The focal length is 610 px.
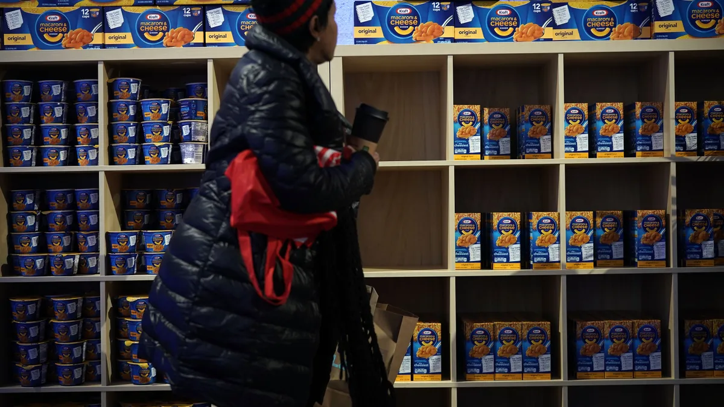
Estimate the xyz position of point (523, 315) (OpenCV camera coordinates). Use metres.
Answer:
(0.77, 0.53, 2.91)

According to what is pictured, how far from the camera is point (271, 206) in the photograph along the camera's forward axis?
1.25 m

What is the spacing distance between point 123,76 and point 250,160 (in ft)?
6.58

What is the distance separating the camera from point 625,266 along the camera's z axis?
2707mm

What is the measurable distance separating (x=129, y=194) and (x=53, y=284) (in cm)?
69

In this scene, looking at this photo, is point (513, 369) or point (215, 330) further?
point (513, 369)

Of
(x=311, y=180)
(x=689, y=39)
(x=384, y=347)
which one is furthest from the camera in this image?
(x=689, y=39)

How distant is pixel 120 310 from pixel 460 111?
1.73m

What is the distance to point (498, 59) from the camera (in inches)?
110

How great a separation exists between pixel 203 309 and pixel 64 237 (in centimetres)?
174

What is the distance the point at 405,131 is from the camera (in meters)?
3.06

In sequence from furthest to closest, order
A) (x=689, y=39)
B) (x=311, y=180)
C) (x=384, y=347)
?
(x=689, y=39), (x=384, y=347), (x=311, y=180)

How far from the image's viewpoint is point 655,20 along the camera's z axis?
8.79 ft

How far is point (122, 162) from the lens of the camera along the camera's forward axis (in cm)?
267

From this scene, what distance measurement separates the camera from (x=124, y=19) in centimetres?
272

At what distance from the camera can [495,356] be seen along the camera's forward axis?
267 centimetres

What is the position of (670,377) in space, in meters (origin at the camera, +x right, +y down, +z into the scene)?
(1.33, 0.75, 2.65)

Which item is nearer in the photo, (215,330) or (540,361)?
(215,330)

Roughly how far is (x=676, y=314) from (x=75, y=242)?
265 cm

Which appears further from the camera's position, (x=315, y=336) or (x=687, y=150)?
(x=687, y=150)

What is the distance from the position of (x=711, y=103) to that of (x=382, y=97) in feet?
4.84

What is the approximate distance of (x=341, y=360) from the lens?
1.53 m

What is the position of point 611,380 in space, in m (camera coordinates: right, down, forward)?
(1.07, 0.76, 2.63)
